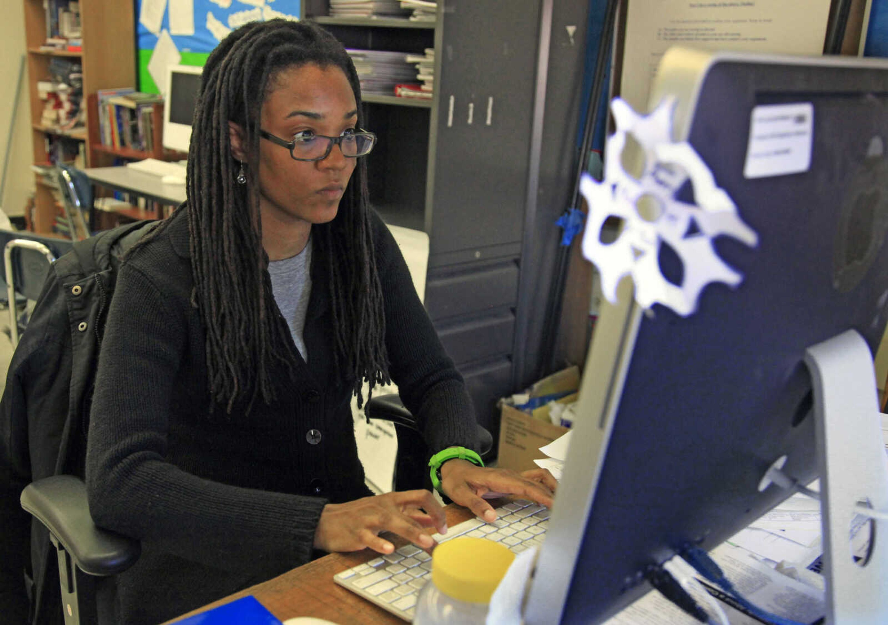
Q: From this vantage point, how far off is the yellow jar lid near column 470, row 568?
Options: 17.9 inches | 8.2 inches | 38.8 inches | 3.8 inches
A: 38.8 inches
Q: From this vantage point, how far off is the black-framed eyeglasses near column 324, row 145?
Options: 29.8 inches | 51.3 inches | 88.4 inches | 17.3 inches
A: 51.3 inches
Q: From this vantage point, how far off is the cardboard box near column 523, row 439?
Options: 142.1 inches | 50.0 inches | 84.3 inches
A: 84.3 inches
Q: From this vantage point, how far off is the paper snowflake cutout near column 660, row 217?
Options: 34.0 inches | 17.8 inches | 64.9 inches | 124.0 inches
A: 34.0 inches
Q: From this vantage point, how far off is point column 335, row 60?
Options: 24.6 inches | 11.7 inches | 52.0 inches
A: 52.0 inches
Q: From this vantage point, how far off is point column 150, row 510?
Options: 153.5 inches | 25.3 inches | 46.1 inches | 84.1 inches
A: 46.1 inches
